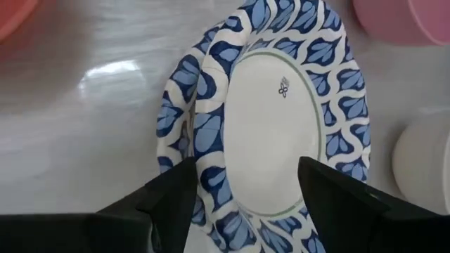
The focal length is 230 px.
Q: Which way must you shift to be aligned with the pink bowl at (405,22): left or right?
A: Right
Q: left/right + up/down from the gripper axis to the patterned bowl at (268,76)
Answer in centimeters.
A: Right 2.5 cm, then up 3.1 cm
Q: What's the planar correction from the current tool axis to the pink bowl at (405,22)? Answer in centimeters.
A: Right 16.2 cm, then up 7.8 cm
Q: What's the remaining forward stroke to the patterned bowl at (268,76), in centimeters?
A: Approx. 10.6 cm
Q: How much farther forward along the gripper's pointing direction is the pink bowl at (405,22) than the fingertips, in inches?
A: Approx. 5.7 in
